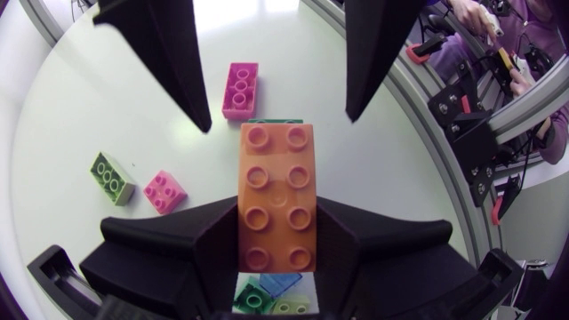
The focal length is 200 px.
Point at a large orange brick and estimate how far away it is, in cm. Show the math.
Position in the image: (277, 172)
Edge pixels: (238, 198), (315, 198)
Span in pixels = 315 − 238 = 77 px
Physical span ≈ 3.0 cm
Distance = focal length × physical span ÷ span in pixels = 200 × 3.0 ÷ 77 = 7.8 cm
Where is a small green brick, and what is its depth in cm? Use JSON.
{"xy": [113, 180], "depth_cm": 16.2}
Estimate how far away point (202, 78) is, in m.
0.098
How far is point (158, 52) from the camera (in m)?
0.063
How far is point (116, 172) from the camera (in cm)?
16.8
